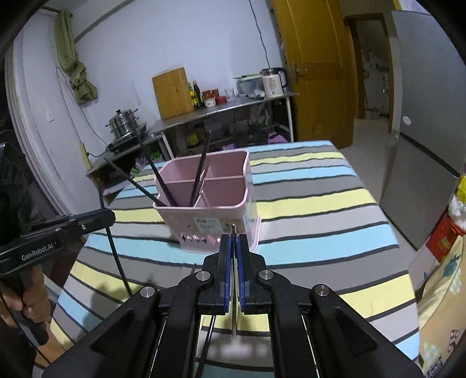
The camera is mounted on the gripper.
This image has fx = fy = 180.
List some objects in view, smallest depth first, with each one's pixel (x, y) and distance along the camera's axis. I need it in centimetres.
- plastic container: [226, 199]; 26.5 cm
- striped tablecloth: [320, 224]; 28.2 cm
- electric kettle: [273, 85]; 113.0 cm
- stainless steel pot: [120, 125]; 113.1 cm
- plastic container: [247, 85]; 131.9 cm
- wooden cutting board: [172, 95]; 135.0 cm

